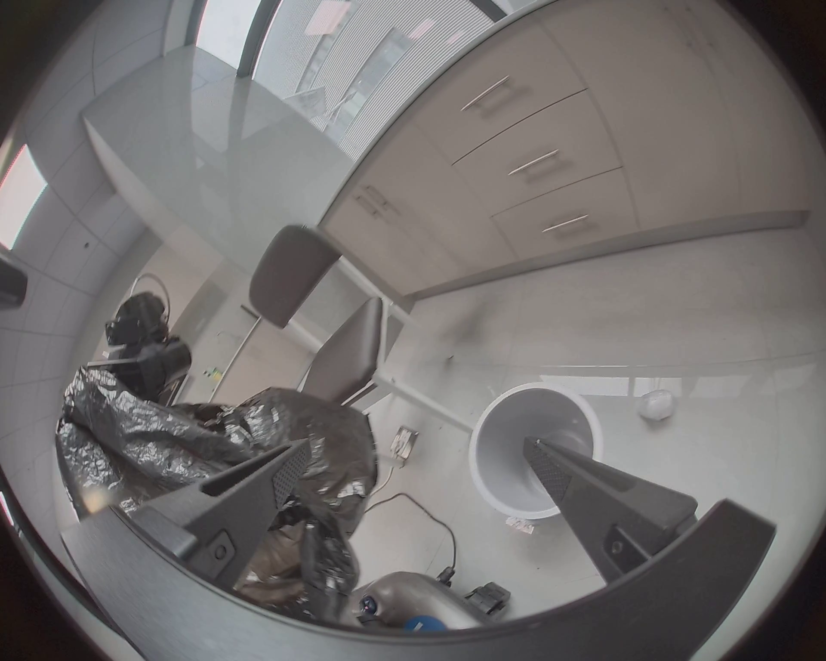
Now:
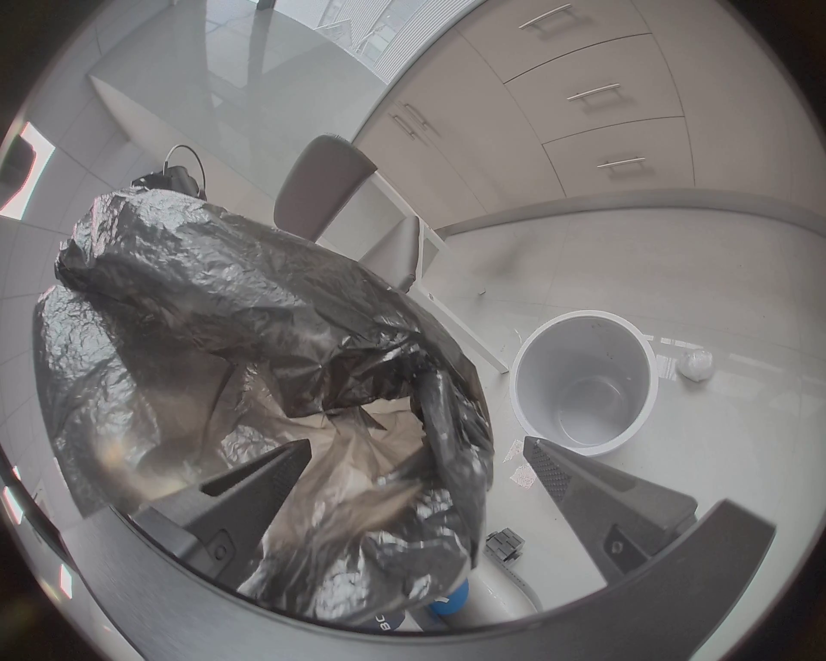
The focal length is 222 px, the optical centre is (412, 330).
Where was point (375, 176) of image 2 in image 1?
[340, 261]
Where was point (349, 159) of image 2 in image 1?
[315, 247]
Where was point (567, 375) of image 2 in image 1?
[529, 435]
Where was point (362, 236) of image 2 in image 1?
[333, 310]
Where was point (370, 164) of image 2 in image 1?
[334, 251]
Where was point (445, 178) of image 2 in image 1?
[408, 251]
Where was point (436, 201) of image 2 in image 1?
[402, 271]
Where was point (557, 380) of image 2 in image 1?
[520, 442]
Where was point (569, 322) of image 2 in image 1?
[518, 394]
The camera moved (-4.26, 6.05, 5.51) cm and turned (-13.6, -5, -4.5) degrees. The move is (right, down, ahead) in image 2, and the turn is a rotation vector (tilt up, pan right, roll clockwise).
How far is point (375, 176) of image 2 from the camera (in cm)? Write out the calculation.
Same point in image 1: (340, 261)
Lens distortion: too large to triangulate
Estimated depth ≈ 56.3 cm
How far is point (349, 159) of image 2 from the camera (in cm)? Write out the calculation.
Same point in image 1: (315, 247)
Lens distortion: too large to triangulate
Estimated depth ≈ 51.1 cm
